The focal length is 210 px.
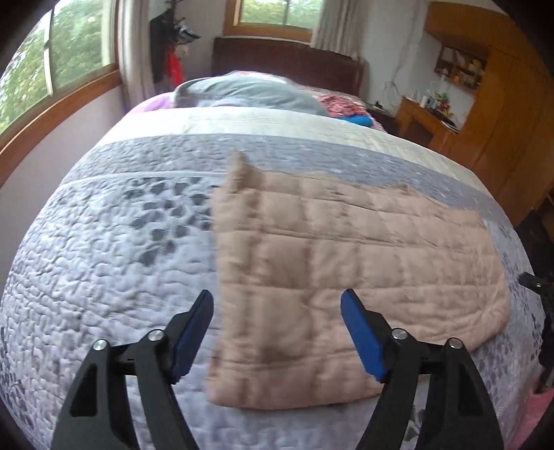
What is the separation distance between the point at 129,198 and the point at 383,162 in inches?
20.29

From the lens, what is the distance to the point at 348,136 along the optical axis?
0.494 metres

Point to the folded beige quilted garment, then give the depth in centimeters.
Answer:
[332, 277], 19.8 centimeters

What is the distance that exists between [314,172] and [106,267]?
350mm

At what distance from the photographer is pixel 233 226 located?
20.3 cm

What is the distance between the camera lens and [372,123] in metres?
1.327

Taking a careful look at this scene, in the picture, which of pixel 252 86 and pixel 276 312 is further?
pixel 252 86

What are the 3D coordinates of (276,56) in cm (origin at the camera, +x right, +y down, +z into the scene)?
(0.4, -199.6, 175.1)

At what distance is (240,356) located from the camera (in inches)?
5.48

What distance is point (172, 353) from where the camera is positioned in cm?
6.3

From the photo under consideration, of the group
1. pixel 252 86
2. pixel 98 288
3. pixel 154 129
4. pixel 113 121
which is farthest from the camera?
pixel 113 121

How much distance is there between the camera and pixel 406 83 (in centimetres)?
190.6

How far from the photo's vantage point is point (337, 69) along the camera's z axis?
6.031 feet

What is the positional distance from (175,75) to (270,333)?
7.177ft

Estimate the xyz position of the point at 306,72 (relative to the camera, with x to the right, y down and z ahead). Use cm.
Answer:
(35.3, -186.9, 189.6)

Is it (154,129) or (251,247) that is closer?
(251,247)

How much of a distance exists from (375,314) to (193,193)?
278 mm

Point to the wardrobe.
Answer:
(502,114)

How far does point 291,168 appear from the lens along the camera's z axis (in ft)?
1.165

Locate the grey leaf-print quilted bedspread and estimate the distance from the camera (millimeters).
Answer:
(104, 260), 201 millimeters
